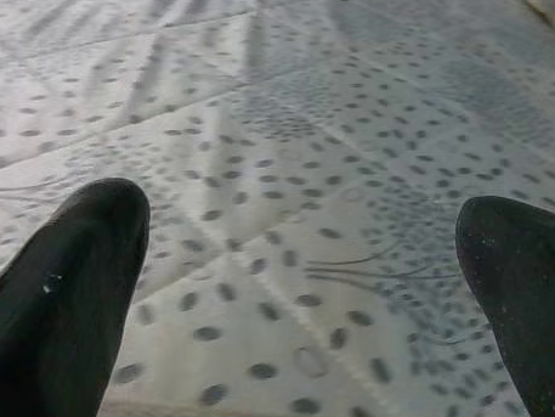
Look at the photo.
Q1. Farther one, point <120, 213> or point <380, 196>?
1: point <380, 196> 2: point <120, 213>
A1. 1: point <380, 196>

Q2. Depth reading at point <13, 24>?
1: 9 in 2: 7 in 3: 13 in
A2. 3: 13 in

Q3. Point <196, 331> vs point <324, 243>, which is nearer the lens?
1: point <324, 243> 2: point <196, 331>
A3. 2: point <196, 331>

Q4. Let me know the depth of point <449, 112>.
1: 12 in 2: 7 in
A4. 1: 12 in

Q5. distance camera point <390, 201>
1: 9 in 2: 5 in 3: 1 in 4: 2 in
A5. 1: 9 in

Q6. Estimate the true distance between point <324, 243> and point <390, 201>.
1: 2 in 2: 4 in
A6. 1: 2 in

